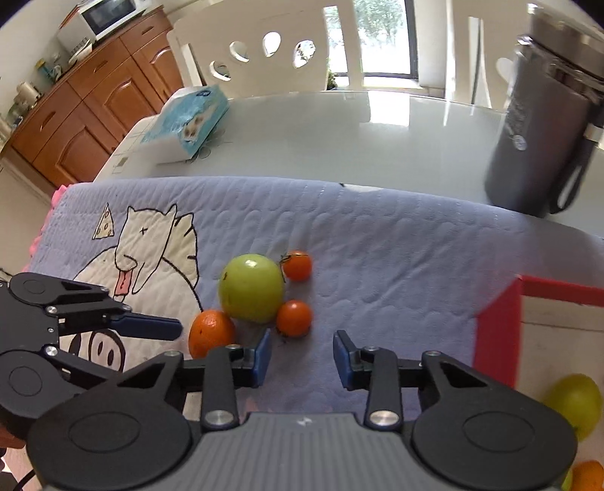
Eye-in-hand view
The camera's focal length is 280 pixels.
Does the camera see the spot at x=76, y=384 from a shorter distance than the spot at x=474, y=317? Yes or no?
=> Yes.
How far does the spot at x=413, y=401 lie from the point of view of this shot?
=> 150 mm.
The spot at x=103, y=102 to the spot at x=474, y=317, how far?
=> 1492 mm.
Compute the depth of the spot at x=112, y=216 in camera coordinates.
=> 303 mm.
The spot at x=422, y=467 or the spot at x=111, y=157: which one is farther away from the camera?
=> The spot at x=111, y=157.
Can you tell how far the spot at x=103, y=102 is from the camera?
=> 888 mm.
